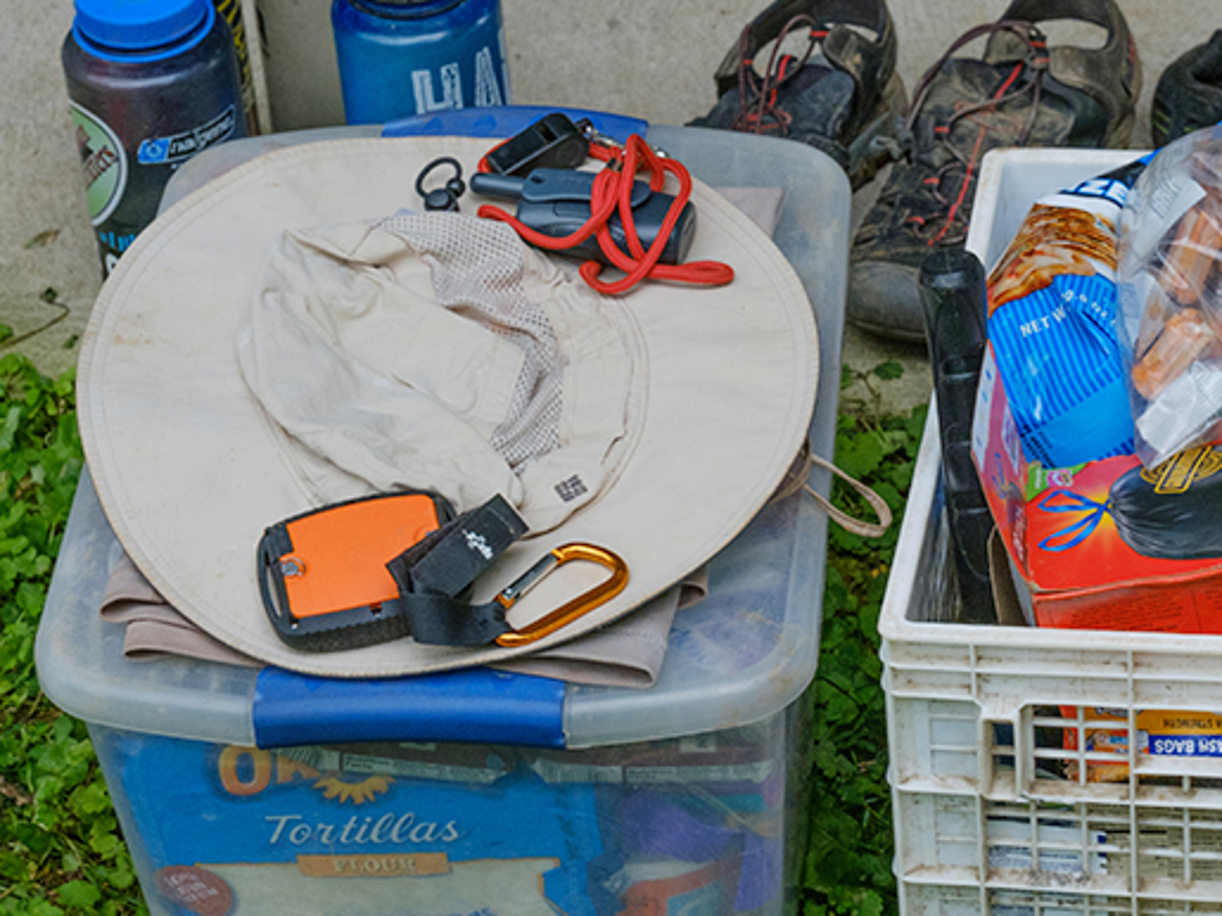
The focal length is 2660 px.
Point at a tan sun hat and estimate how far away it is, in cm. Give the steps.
Location: (425, 387)
Edges: (84, 373), (810, 402)
Size in pixels = sqrt((810 - 84)**2 + (402 - 373)**2) = 727 px
Physical size ~ 33.0 cm
Distance from the camera = focal length * physical size / size in pixels = 2660 * 33.0 / 727 = 120.7 cm
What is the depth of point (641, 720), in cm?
111.5
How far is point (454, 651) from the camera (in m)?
1.113
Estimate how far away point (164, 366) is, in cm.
120.3
